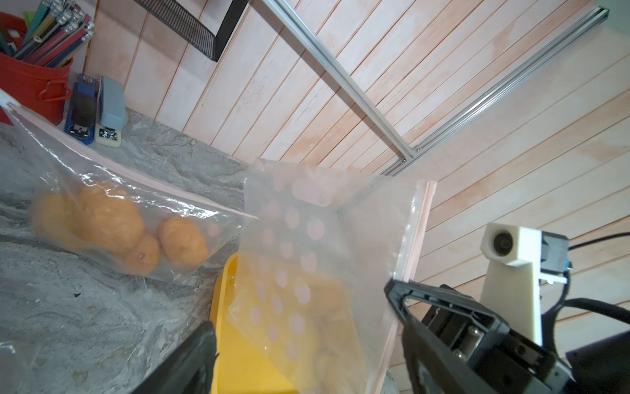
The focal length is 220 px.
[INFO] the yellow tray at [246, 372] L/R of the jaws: Left
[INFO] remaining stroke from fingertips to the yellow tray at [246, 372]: 15cm
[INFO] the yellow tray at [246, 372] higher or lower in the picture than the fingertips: Lower
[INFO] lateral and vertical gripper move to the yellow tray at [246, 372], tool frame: Left by 11cm, down by 32cm
